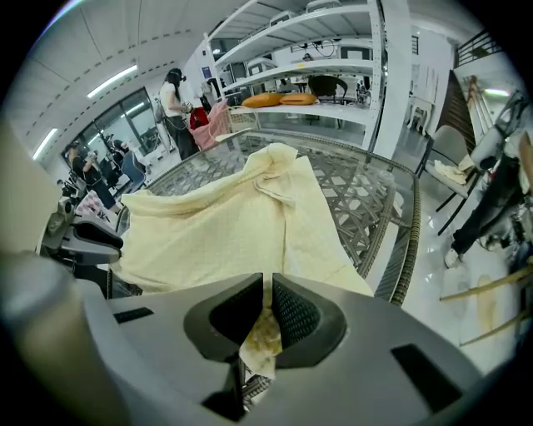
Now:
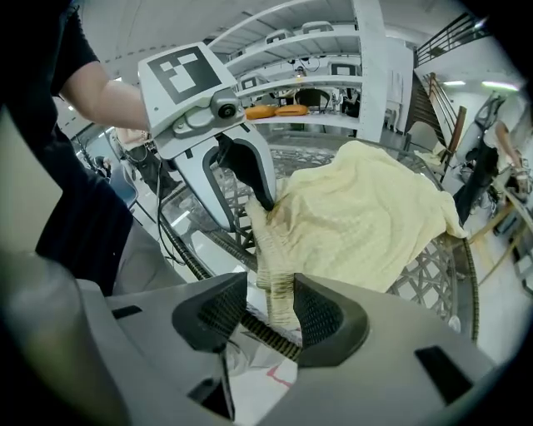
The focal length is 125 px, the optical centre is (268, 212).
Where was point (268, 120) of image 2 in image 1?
[273, 109]
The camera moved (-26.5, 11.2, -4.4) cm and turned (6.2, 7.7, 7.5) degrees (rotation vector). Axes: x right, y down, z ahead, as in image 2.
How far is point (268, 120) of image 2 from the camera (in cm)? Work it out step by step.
In image 1: (273, 109)
Lens distortion: too large to triangulate
Depth ≈ 126.9 cm
